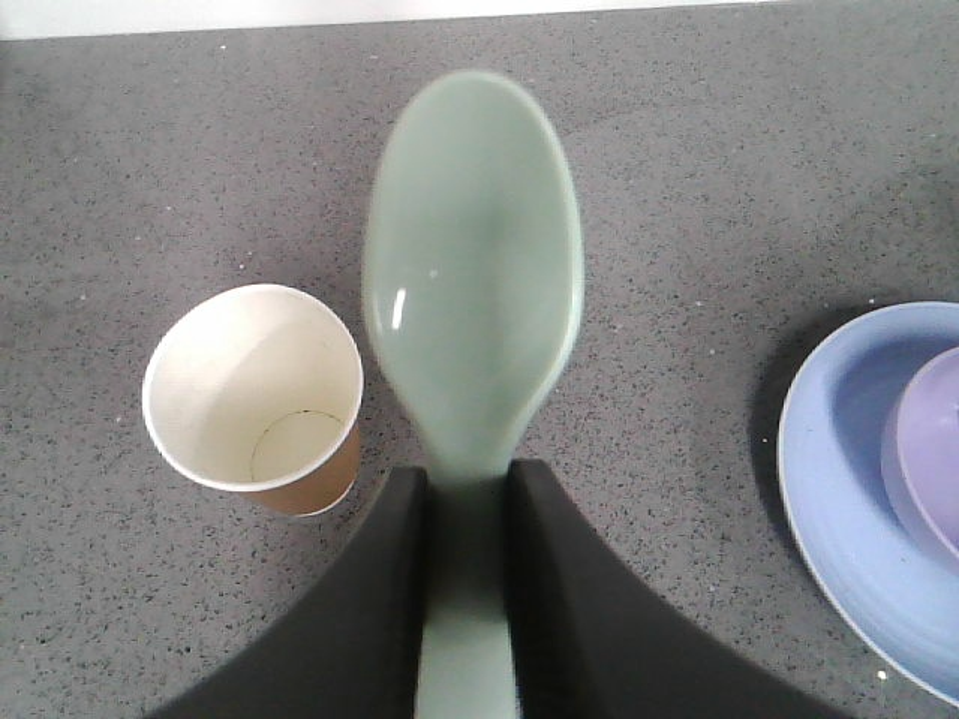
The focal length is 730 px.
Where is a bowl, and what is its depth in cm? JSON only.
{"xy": [920, 438], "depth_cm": 42.1}
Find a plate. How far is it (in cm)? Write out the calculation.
Pixel: (893, 592)
Opposite edges: (868, 313), (868, 643)
Span in the image = 643 − 313 = 330 px
Real span ≈ 18.2 cm
Depth = focal length × real span ÷ span in the image = 730 × 18.2 ÷ 330 = 40.3 cm
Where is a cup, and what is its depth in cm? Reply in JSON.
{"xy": [255, 381], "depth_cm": 37.9}
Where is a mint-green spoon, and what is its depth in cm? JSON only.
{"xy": [474, 243], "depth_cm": 12.4}
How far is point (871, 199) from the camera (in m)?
0.507
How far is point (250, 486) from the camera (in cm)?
28.5
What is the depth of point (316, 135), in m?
0.520
